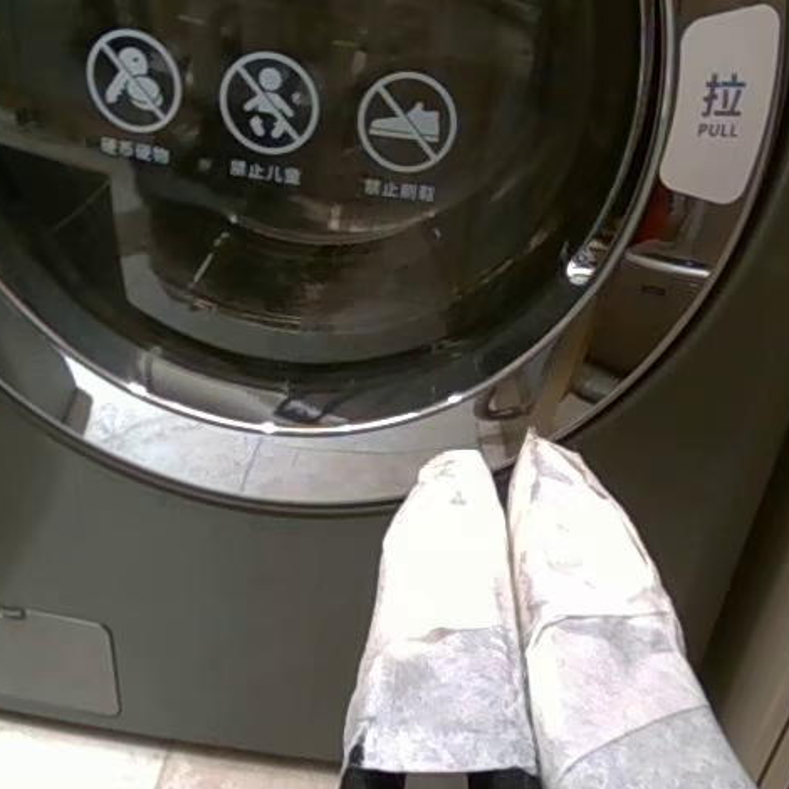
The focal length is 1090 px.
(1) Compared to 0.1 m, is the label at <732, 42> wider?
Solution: No
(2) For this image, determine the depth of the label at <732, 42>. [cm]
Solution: About 55.5 cm
